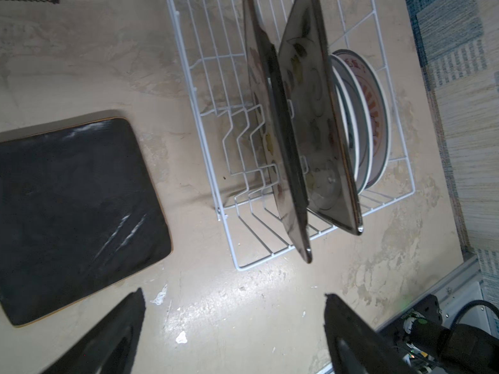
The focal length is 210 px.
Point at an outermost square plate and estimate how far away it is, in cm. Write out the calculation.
Position in the image: (55, 195)
Opposite edges: (33, 135), (92, 292)
Size in the image = √((92 − 33)² + (292 − 135)²) = 168 px
True size ≈ 20.4 cm
Distance from the camera = focal length × true size ÷ size in the image = 210 × 20.4 ÷ 168 = 25.5 cm
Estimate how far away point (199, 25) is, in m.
0.366
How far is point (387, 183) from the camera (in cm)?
49.6
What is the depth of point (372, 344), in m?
0.070
